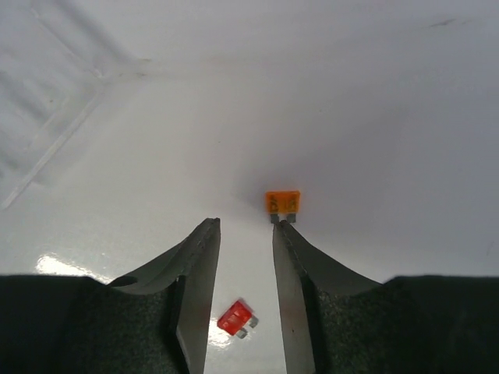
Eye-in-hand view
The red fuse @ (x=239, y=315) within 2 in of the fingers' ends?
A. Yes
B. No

B

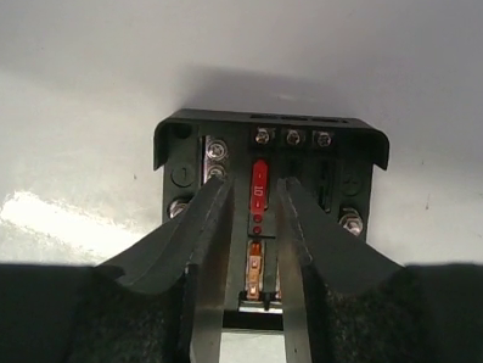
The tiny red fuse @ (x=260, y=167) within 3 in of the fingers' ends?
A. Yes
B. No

A

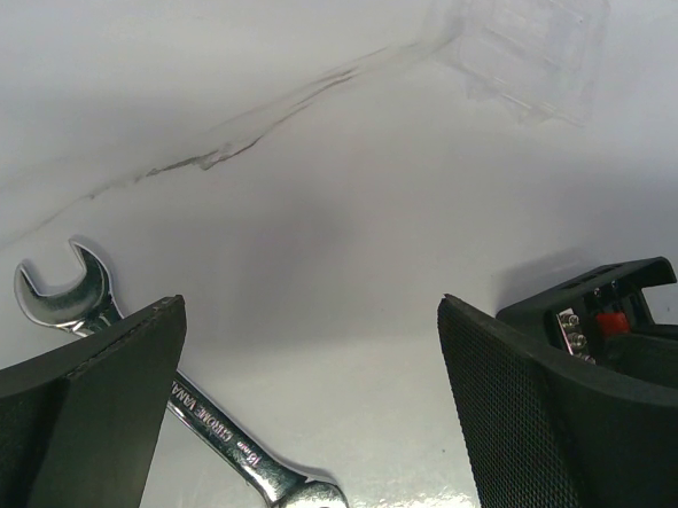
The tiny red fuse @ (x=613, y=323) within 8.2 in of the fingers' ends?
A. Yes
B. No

A

